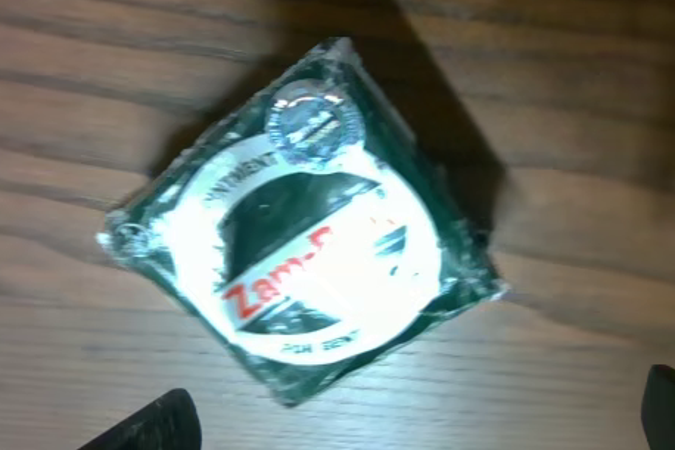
- In gripper-forward terms, how far away is the packet from the tips?
Options: 3.3 cm | 1.7 cm
- 1.7 cm
- Follow the gripper's pointing line: does it get within 2 cm of the packet?
Options: No | Yes
- No
